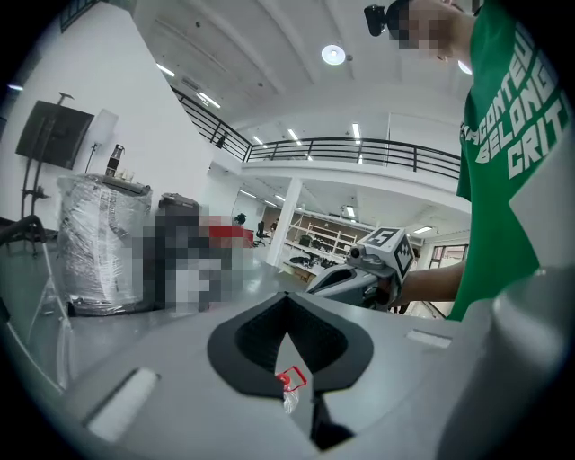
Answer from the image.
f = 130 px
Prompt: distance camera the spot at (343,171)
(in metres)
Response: 2.7 metres

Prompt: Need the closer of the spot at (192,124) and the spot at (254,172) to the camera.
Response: the spot at (192,124)

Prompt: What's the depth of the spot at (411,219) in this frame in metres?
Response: 3.7 metres

